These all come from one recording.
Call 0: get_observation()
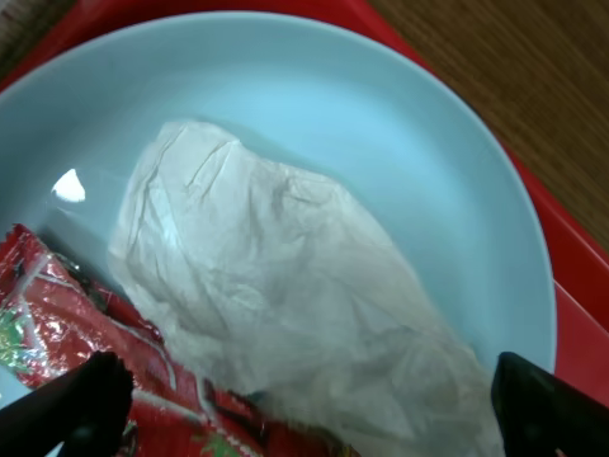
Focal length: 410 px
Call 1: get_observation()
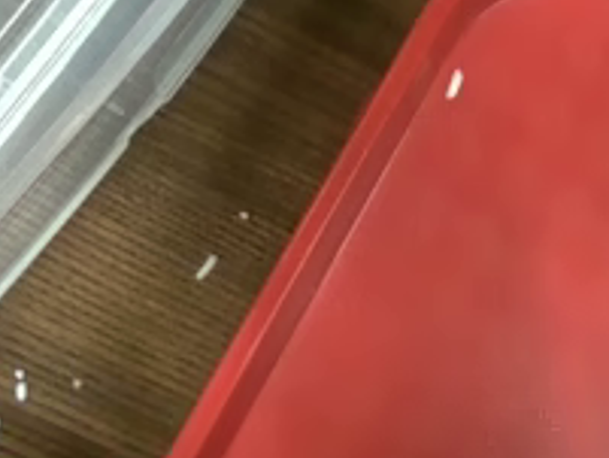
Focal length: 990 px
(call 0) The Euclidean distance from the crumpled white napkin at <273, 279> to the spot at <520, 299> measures 3 inches.
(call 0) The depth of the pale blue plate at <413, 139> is 5 inches.
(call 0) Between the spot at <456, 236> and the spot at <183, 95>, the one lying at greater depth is the spot at <456, 236>.
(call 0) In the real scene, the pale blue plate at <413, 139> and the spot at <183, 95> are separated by 3 inches, point to point.
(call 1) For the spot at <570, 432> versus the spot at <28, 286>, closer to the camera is the spot at <28, 286>.
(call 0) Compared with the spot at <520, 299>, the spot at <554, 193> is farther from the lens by 1 inch.
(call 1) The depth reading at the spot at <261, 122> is 8 inches.
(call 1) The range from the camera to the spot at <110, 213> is 8 inches.
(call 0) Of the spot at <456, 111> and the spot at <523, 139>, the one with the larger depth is the spot at <523, 139>.
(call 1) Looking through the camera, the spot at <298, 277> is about 8 inches away.
